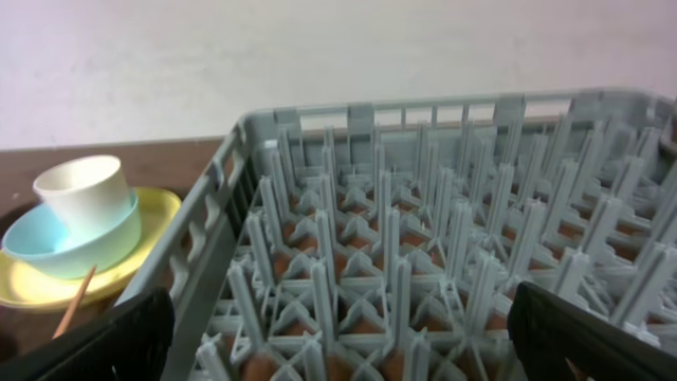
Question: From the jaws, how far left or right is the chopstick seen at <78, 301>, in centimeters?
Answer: Centering the tool tip on the chopstick seen at <78, 301> calls for a sideways translation of 21.7 cm left.

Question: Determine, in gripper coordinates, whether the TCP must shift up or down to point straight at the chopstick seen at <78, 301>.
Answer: To aim directly at the chopstick seen at <78, 301>, the end effector must shift, in its own frame, down.

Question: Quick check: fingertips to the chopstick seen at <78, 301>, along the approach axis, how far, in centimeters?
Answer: Counting only the direction the gripper points, the chopstick seen at <78, 301> is ahead of the jaw tips by 14.8 cm.

